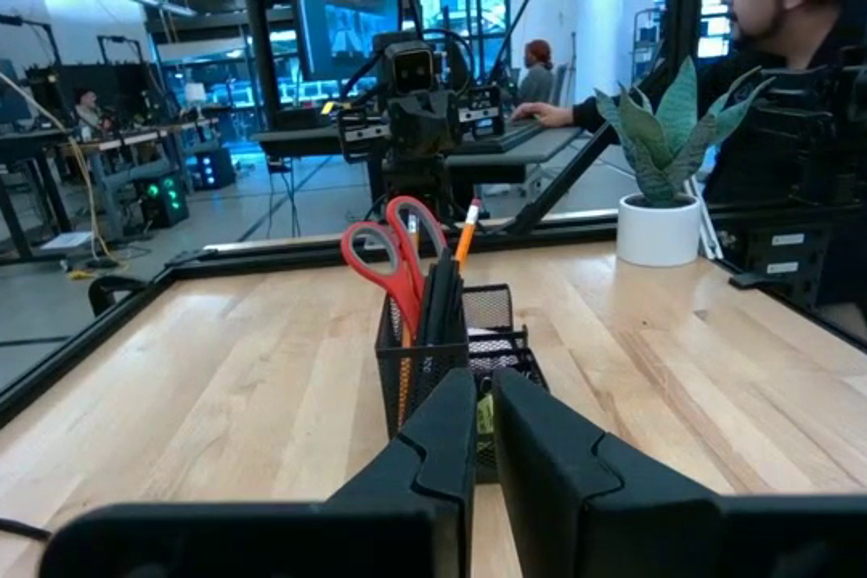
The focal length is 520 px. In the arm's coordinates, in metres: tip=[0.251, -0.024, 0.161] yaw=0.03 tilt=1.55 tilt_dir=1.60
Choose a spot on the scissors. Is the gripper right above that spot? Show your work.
Scissors: at (402, 281)
Spot straight below the gripper: below the picture
Gap right in the picture ≈ -0.035 m
Gap up in the picture ≈ 0.237 m
Picture right, in the arm's axes = (cos(yaw), sin(yaw)) = (cos(0.03), sin(0.03)) = (1.000, 0.030)
Picture up, in the arm's axes = (-sin(yaw), cos(yaw)) = (-0.030, 1.000)
Move = gap right * picture right + gap up * picture up = -0.035 * (1.000, 0.030) + 0.237 * (-0.030, 1.000) = (-0.042, 0.236) m
Target = tip + move = (0.251, -0.024) + (-0.042, 0.236) = (0.209, 0.212) m
Length of the move = sqrt((-0.042)^2 + 0.236^2) = 0.240 m
Lined up (within 0.02 m)? 0.240 >= 0.02, so no
